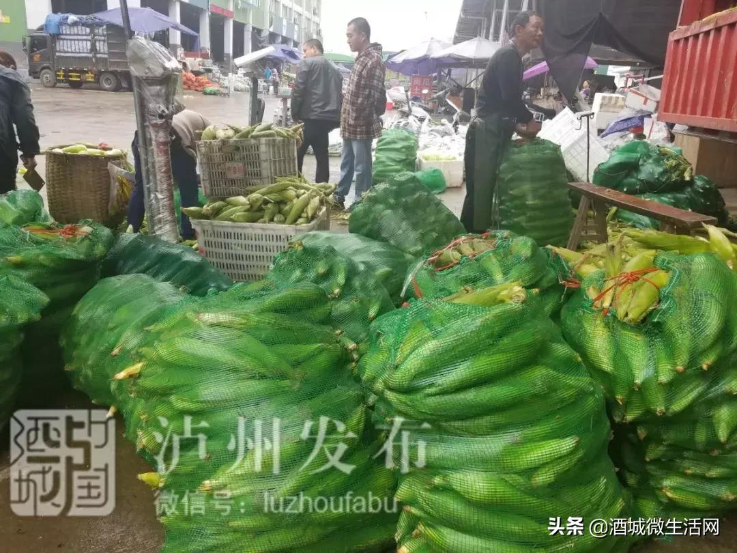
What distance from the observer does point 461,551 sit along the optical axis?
171 centimetres

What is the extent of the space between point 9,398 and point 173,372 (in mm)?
1226

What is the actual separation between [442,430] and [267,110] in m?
21.4

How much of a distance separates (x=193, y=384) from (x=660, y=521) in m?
1.83

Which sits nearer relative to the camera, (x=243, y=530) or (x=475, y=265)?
(x=243, y=530)

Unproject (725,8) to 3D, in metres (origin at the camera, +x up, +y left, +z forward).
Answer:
(2.90, -3.86, 6.20)

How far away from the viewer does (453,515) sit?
1711 mm

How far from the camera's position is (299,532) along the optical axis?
179 centimetres

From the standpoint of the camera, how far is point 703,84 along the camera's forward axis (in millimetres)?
5465

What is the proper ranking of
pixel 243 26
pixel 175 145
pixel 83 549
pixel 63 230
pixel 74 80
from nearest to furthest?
pixel 83 549, pixel 63 230, pixel 175 145, pixel 74 80, pixel 243 26

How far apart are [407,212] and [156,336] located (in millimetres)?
2323

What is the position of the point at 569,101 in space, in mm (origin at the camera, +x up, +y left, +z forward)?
(2658, -3051, 8688)

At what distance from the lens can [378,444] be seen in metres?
2.00

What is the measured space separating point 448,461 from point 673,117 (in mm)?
5988

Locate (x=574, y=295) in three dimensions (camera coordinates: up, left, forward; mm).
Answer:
(-86, -906, 2520)

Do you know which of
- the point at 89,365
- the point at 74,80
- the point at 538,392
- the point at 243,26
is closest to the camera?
the point at 538,392

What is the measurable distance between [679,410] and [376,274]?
1698 mm

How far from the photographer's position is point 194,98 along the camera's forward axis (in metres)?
27.8

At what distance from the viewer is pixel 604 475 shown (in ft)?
6.06

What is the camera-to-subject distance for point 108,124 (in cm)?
1506

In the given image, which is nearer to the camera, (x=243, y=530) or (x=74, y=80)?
(x=243, y=530)

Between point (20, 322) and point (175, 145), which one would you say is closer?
point (20, 322)

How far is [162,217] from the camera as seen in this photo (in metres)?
4.09
